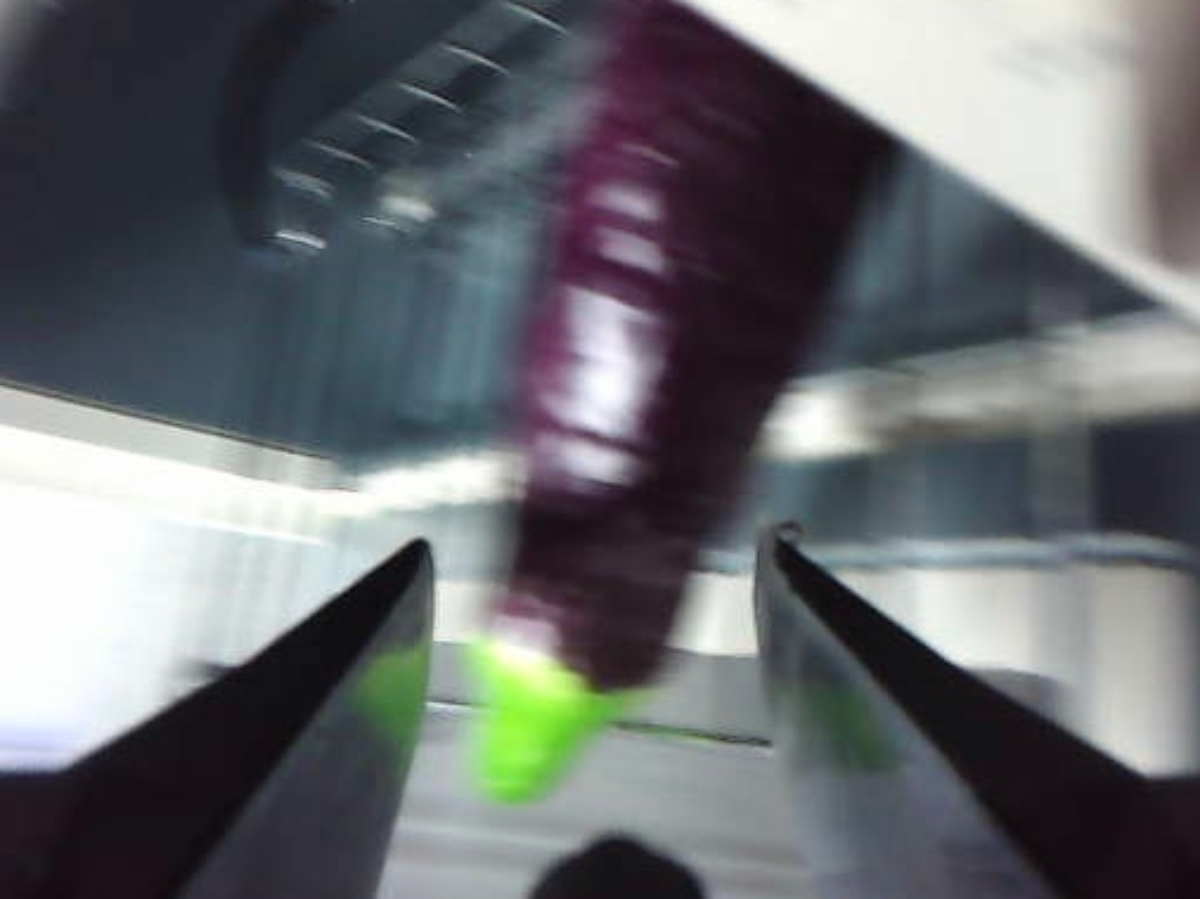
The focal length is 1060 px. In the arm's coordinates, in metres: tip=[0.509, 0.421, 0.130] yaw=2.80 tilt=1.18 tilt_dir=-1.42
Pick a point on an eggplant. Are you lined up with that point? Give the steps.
Eggplant: pixel (609, 528)
Going straight down, the gripper lands at: (641, 577)
Error right in the picture ≈ -0.002 m
Error up in the picture ≈ 0.007 m
Picture right, in the arm's axes = (cos(yaw), sin(yaw)) = (cos(2.80), sin(2.80)) = (-0.942, 0.335)
Picture up, in the arm's axes = (-sin(yaw), cos(yaw)) = (-0.335, -0.942)
Move = error right × picture right + error up × picture up = -0.002 × (-0.942, 0.335) + 0.007 × (-0.335, -0.942) = (0.000, -0.007) m
Goal = tip + move = (0.509, 0.421) + (0.000, -0.007) = (0.509, 0.414) m
Distance to move = √(0.000² + (-0.007)²) = 0.007 m
Lined up (within 0.02 m)? 0.007 < 0.02, so yes
